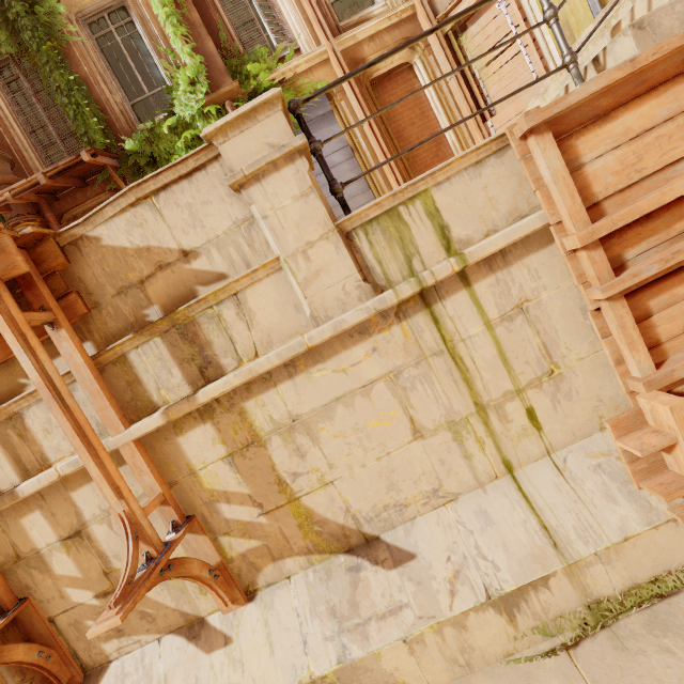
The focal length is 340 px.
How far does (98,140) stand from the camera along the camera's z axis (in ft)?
23.8

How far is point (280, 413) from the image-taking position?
2877 mm

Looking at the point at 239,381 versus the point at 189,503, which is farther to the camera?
the point at 189,503

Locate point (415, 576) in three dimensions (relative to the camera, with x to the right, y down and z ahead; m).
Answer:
(0.59, 1.90, 2.77)

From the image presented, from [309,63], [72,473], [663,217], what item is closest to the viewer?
[663,217]

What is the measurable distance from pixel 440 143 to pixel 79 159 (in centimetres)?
760

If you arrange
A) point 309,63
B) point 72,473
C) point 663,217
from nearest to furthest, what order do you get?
point 663,217 → point 72,473 → point 309,63

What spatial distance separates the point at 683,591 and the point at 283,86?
984cm

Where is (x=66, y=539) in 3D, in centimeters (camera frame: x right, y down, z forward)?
(-245, 176, 305)

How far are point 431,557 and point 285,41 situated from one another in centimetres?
1013

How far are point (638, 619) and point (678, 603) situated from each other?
0.96ft

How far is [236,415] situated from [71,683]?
3.04 metres

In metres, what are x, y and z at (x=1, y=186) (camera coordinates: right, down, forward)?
(-6.57, -3.00, 6.60)

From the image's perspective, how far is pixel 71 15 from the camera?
7.42 metres

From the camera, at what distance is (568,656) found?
2441 millimetres

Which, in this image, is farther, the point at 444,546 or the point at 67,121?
the point at 67,121

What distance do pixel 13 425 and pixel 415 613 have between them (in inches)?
145

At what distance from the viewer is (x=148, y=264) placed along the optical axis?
2.81 meters

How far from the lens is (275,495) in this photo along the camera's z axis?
2.96 metres

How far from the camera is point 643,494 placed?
8.44 ft

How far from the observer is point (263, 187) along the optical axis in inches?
104

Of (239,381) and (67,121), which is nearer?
(239,381)

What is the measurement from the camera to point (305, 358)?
282 centimetres
